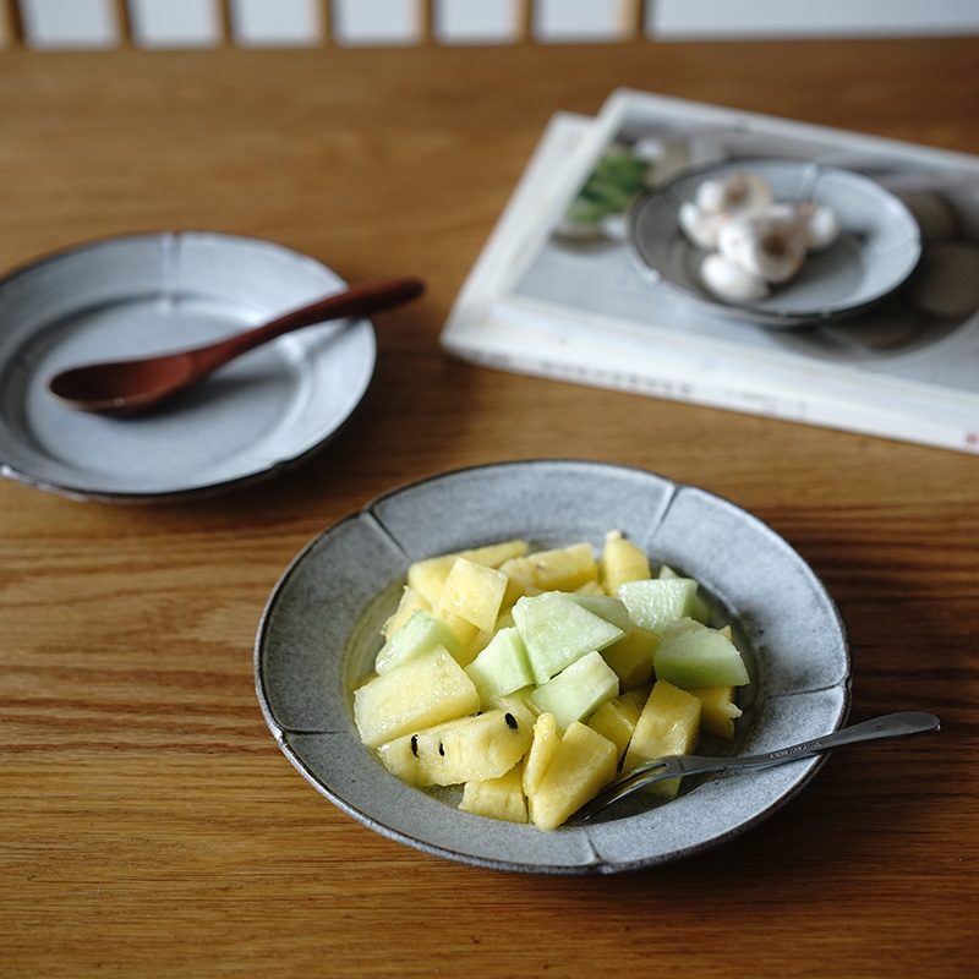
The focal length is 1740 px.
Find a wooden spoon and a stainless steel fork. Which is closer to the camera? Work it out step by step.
Wooden spoon: pixel (202, 362), depth ≈ 82.5 cm
Stainless steel fork: pixel (766, 760), depth ≈ 60.7 cm
Compare the depths: 60.7 < 82.5
Closer: stainless steel fork
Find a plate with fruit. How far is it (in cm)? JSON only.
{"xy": [548, 666], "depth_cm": 62.8}
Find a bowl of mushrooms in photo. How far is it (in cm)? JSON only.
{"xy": [776, 240], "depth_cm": 85.3}
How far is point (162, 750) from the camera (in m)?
0.66
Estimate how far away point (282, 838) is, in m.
0.62
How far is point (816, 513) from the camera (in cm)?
76.0
